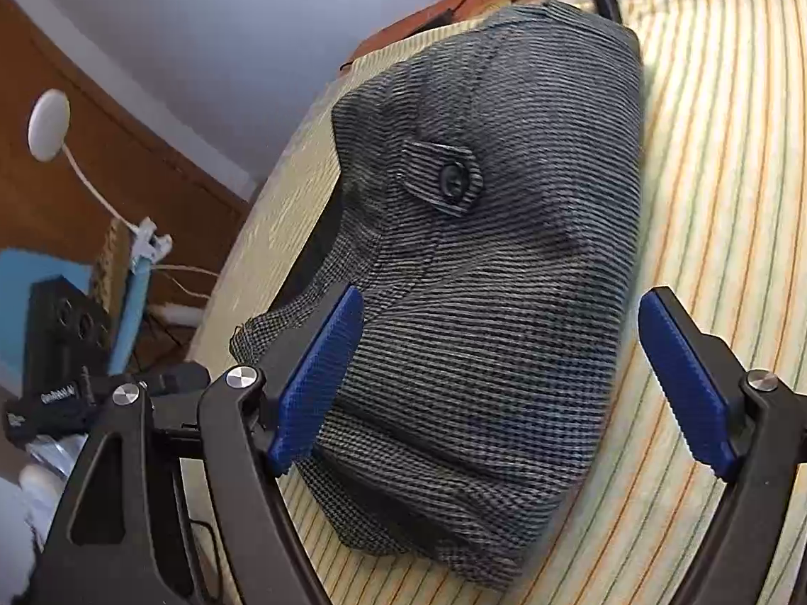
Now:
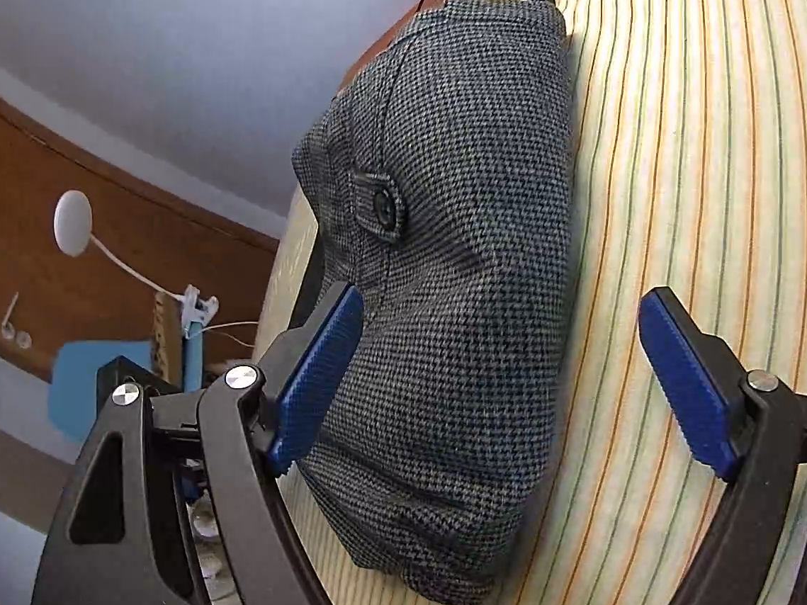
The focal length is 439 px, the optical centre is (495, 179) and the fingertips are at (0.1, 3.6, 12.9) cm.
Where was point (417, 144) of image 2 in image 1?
[514, 126]
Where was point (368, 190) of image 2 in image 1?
[434, 159]
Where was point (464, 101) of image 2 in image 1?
[566, 98]
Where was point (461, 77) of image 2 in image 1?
[562, 75]
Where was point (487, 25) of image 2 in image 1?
[585, 34]
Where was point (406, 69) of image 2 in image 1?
[504, 53]
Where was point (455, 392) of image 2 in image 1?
[537, 368]
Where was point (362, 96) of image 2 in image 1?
[444, 67]
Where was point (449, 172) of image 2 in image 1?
[550, 159]
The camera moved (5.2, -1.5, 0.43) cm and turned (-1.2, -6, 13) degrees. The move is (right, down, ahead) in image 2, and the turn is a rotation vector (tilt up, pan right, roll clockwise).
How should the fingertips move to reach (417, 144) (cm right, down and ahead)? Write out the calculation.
Same point in image 1: (514, 126)
Lens distortion: small
With the camera's turn undone = (514, 126) rotated by (1.2, 6, -13) degrees = (546, 108)
Parallax in x = 546 - 417 = 129 px
Pixels from centre = 546 - 495 = 51 px
Depth = (focal length · move right - pixels from centre · move ahead) / parallax = (439 · 5.2 - 51 · 0.43) / 129 = (2282.8 - 21.93) / 129 = 2260.87 / 129 = 17.5 cm
Right of the camera = (x - centre x) · depth / focal length = (417 - 495) · 17.5 / 439 = -3.1 cm
Down from the camera = (y - centre y) · depth / focal length = (144 - 179) · 17.5 / 439 = -1.4 cm
Offset = (right, down, depth) - fingertips = (-3.1, -1.4, 17.5) - (0.1, 3.6, 12.9) = (-3.2, -5.0, 4.6) cm
Between the fingers? no
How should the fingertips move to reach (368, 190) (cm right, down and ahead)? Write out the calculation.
Same point in image 1: (434, 159)
Lens distortion: small
With the camera's turn undone = (434, 159) rotated by (1.2, 6, -13) degrees = (476, 159)
Parallax in x = 476 - 368 = 108 px
Pixels from centre = 476 - 495 = -19 px
Depth = (focal length · move right - pixels from centre · move ahead) / parallax = (439 · 5.2 - (-19) · 0.43) / 108 = (2282.8 - (-8.17)) / 108 = 2290.97 / 108 = 21.2 cm
Right of the camera ≈ -6.3 cm
Down from the camera ≈ 0.5 cm
Offset = (right, down, depth) - fingertips = (-6.3, 0.5, 21.2) - (0.1, 3.6, 12.9) = (-6.4, -3.1, 8.3) cm
Between the fingers? no
